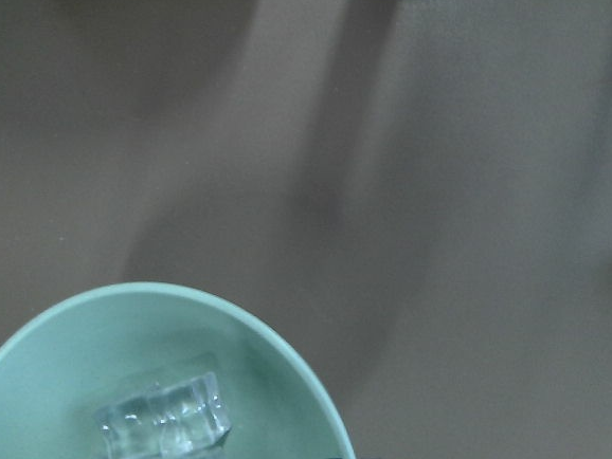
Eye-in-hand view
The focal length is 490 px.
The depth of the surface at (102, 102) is 25.3 centimeters.
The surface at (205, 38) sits 25.0 centimeters from the camera.
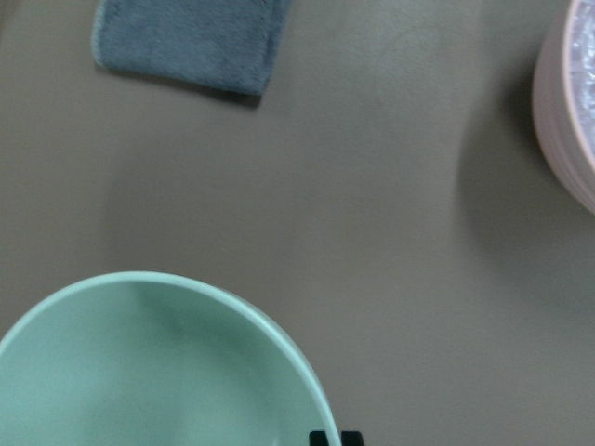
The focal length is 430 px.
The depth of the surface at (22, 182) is 30.7 centimeters.
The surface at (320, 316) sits 30.5 centimeters from the camera.
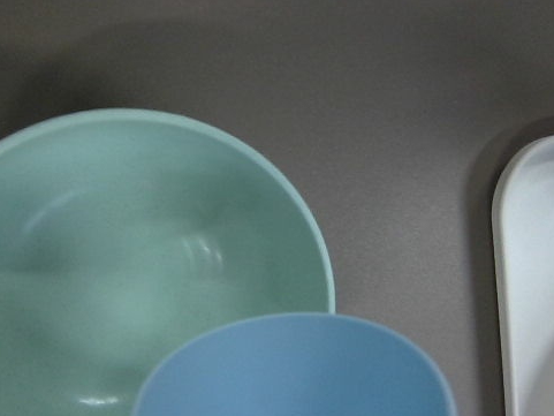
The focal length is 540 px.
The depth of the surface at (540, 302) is 29.9 centimeters.
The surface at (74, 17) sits 19.8 centimeters from the camera.
